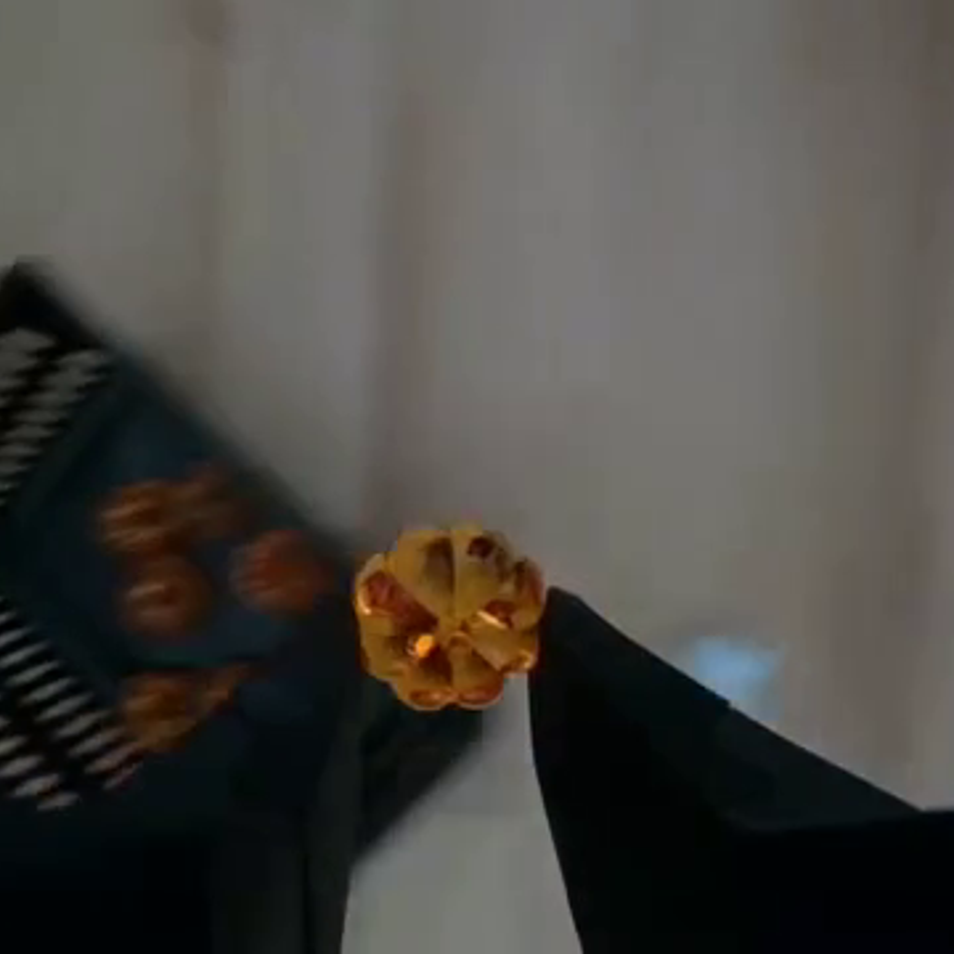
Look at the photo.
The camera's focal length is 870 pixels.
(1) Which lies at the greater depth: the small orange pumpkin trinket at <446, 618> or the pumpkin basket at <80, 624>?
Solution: the pumpkin basket
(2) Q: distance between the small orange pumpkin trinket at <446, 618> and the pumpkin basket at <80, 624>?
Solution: 18.3 cm
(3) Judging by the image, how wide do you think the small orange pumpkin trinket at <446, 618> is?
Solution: 2.1 cm
